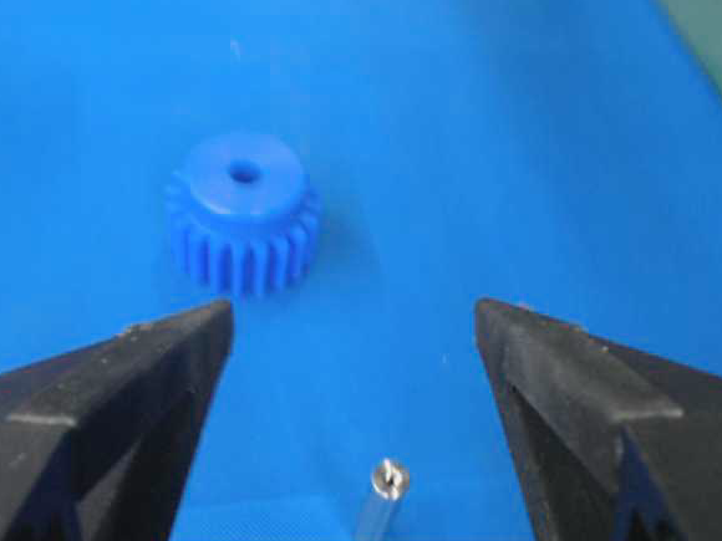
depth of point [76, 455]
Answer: The camera is 9.4 cm from point [76, 455].
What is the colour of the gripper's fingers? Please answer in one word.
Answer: Black
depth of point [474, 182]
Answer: 40.3 cm from the camera.
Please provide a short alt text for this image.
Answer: A blue gear on a blue surface, seen beyond the two dark fingers of a gripper.
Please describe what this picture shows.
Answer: The picture shows a blue toothed gear with a hole in its top resting on a blue surface, with two dark gripper fingers in the foreground and the tip of a thin metallic rod between them.
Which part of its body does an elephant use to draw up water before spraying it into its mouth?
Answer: An elephant uses its trunk to draw up water.
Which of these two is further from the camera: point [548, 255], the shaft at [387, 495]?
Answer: Point [548, 255] is farther.
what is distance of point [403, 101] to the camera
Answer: Its depth is about 44.1 cm.
